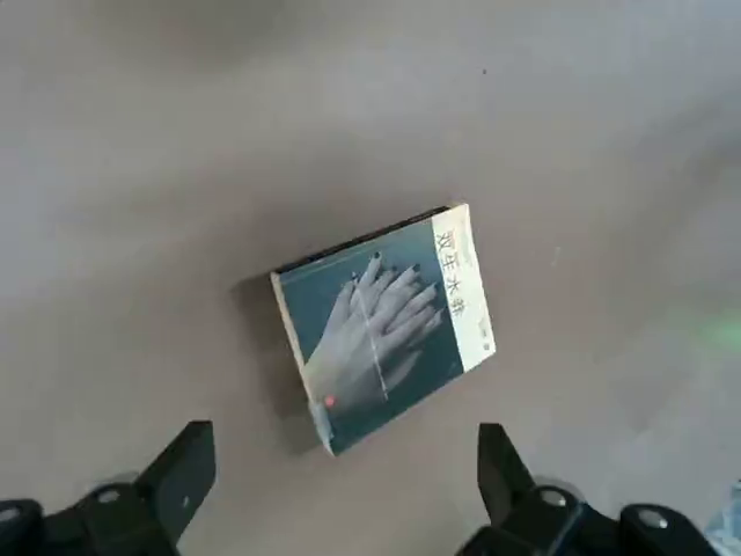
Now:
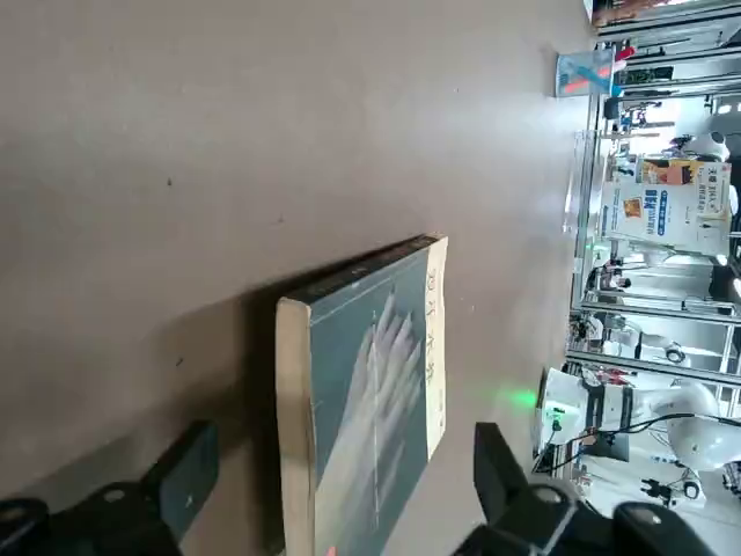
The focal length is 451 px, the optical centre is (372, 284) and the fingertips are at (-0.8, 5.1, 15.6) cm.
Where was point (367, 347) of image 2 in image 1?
[350, 292]
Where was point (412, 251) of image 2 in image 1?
[406, 225]
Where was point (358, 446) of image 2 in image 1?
[348, 348]
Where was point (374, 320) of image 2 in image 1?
[355, 276]
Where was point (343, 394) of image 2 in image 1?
[323, 320]
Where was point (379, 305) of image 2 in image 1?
[360, 266]
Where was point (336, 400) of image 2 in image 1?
[317, 323]
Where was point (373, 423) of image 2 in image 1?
[367, 336]
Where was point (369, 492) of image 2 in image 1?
[372, 377]
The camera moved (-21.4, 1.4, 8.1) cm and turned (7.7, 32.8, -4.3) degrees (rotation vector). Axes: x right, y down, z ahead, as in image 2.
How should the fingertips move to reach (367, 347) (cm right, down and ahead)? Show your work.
Same point in image 1: (350, 292)
Lens distortion: small
With the camera's turn undone = (350, 292) rotated by (-7.7, -32.8, 4.3) degrees = (43, 350)
Parallax in x = 43 - 367 = -324 px
Pixels from centre = 43 - 372 = -329 px
Depth = (focal length * move right - pixels from centre * move ahead) / parallax = (451 * (-21.4) - (-329) * 8.1) / (-324) = (-9651.4 - (-2664.9)) / (-324) = -6986.5 / (-324) = 21.6 cm
Right of the camera = (x - centre x) * depth / focal length = (367 - 372) * 21.6 / 451 = -0.2 cm
Down from the camera = (y - centre y) * depth / focal length = (347 - 284) * 21.6 / 451 = 3.0 cm
Offset = (right, down, depth) - fingertips = (-0.2, 3.0, 21.6) - (-0.8, 5.1, 15.6) = (0.6, -2.1, 6.0) cm
Would closing now pinch that exact spot? no
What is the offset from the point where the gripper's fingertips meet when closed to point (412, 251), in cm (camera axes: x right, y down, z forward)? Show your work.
Same point in image 1: (406, 225)
Lens distortion: small
With the camera's turn undone = (406, 225) rotated by (-7.7, -32.8, 4.3) degrees = (131, 276)
Parallax in x = 131 - 412 = -281 px
Pixels from centre = 131 - 372 = -241 px
Depth = (focal length * move right - pixels from centre * move ahead) / parallax = (451 * (-21.4) - (-241) * 8.1) / (-281) = (-9651.4 - (-1952.1)) / (-281) = -7699.3 / (-281) = 27.4 cm
Right of the camera = (x - centre x) * depth / focal length = (412 - 372) * 27.4 / 451 = 2.4 cm
Down from the camera = (y - centre y) * depth / focal length = (251 - 284) * 27.4 / 451 = -2.0 cm
Offset = (right, down, depth) - fingertips = (2.4, -2.0, 27.4) - (-0.8, 5.1, 15.6) = (3.2, -7.1, 11.8) cm
Would closing now pinch that exact spot? no
